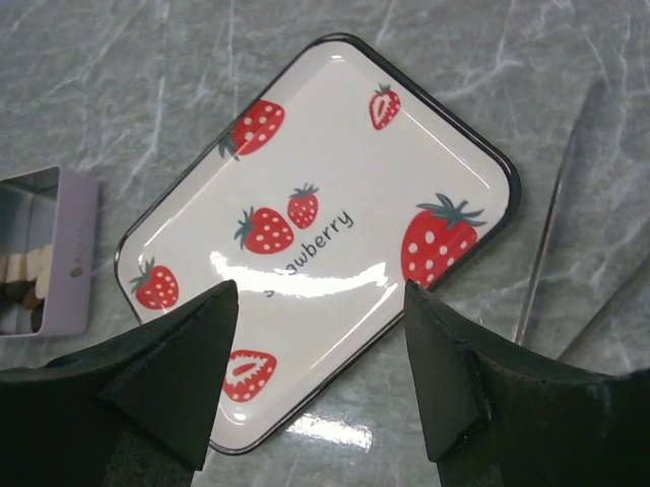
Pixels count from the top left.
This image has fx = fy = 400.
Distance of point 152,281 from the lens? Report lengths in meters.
0.426

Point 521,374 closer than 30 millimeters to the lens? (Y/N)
N.

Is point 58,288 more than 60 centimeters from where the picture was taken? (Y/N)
N.

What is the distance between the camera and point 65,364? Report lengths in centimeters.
7.4

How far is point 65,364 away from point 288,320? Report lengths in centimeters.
29.5

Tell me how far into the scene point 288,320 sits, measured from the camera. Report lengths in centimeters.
36.5

